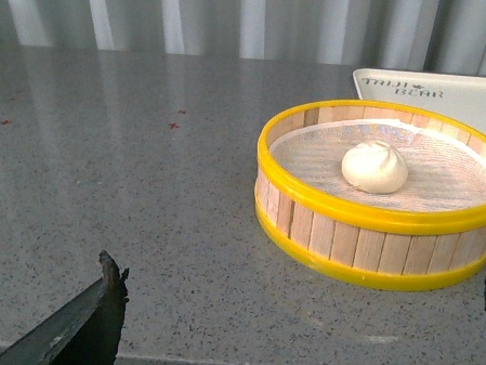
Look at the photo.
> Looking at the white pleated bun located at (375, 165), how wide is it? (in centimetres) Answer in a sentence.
The span of the white pleated bun located at (375, 165) from edge to edge is 5.6 cm.
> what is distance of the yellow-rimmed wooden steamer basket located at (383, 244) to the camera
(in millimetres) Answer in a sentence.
The yellow-rimmed wooden steamer basket located at (383, 244) sits 295 mm from the camera.
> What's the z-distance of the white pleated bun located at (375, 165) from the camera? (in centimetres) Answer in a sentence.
The white pleated bun located at (375, 165) is at a depth of 36.4 cm.
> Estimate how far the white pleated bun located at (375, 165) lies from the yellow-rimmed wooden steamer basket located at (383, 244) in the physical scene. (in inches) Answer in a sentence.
The vector from the yellow-rimmed wooden steamer basket located at (383, 244) to the white pleated bun located at (375, 165) has a length of 3.6 in.
